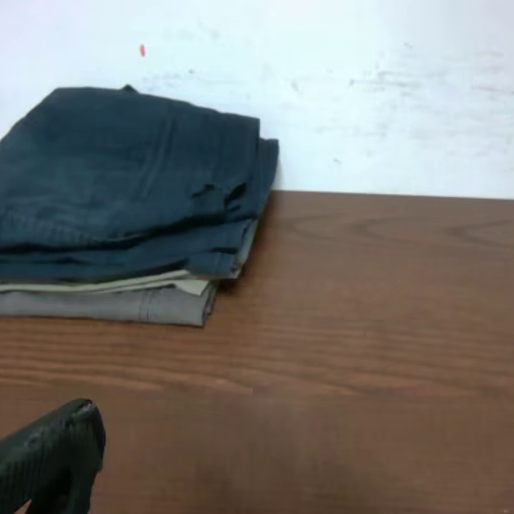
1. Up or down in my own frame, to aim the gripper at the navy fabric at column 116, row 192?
Down.
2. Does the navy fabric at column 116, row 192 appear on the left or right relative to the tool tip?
Left.
